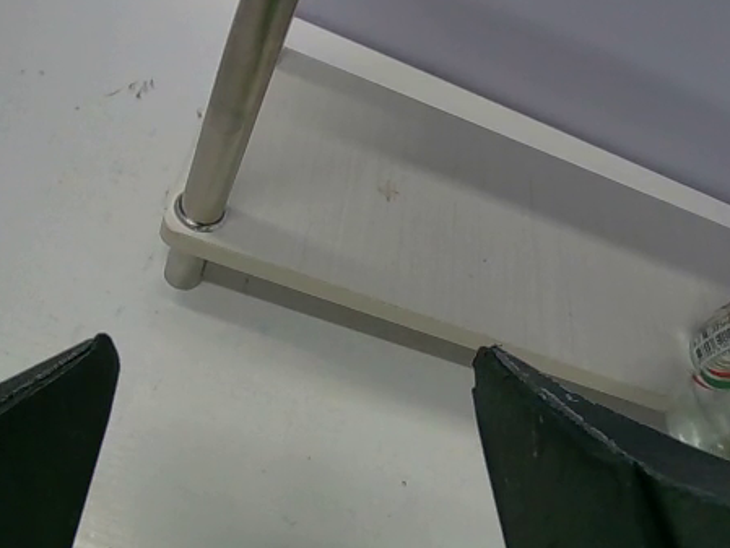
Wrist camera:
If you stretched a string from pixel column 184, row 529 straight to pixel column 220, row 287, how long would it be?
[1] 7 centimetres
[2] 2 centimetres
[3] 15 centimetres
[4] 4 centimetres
[3]
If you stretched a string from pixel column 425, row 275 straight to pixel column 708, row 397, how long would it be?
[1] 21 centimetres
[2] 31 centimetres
[1]
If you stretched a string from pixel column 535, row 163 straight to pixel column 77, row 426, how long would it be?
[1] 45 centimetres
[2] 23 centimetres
[1]
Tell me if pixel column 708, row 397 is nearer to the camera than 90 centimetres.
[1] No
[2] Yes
[2]
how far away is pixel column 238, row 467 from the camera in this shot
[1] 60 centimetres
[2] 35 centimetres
[2]
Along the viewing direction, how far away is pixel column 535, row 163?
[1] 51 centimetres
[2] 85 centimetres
[1]
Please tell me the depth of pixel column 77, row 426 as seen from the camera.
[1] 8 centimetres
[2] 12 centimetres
[2]
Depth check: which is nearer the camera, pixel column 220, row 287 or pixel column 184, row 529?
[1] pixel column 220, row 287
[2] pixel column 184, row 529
[2]
